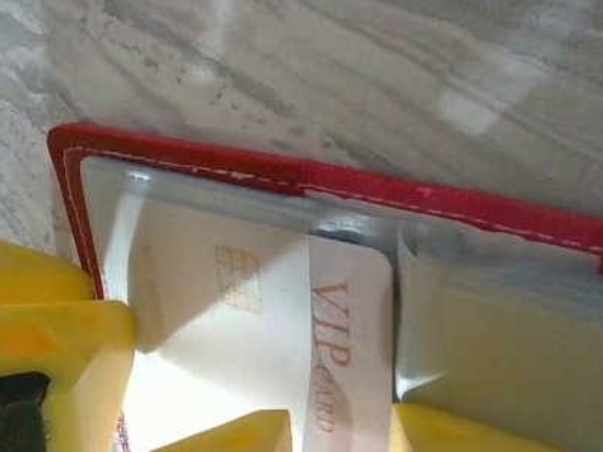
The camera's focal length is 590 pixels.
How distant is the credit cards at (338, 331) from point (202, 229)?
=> Around 1.1 in.
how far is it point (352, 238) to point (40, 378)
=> Around 1.9 in.
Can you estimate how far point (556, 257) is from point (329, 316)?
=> Around 1.4 in.
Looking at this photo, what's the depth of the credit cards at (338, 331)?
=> Around 3.6 in.
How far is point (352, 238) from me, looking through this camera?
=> Around 3.4 in.
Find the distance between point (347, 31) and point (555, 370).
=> Around 2.0 in.
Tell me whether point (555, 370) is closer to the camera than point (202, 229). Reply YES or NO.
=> YES.
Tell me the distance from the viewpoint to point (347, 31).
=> Around 3.1 in.
